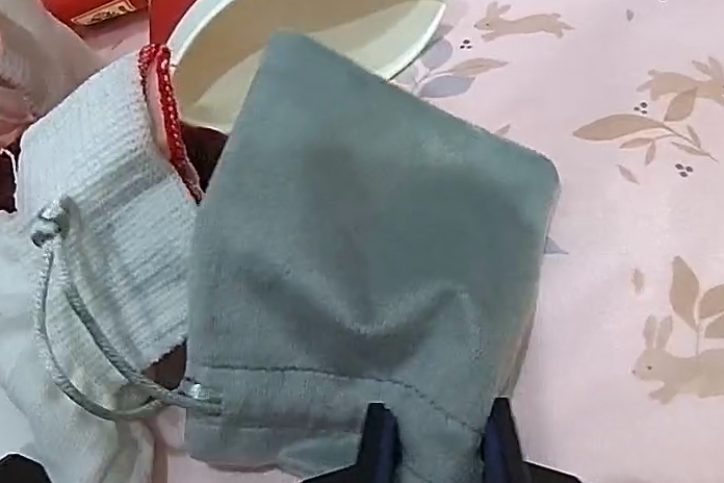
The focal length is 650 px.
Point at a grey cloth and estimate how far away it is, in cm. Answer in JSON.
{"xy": [369, 236], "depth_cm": 12.2}
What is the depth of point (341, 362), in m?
0.121
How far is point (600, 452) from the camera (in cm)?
12.2
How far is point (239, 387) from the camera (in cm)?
11.9
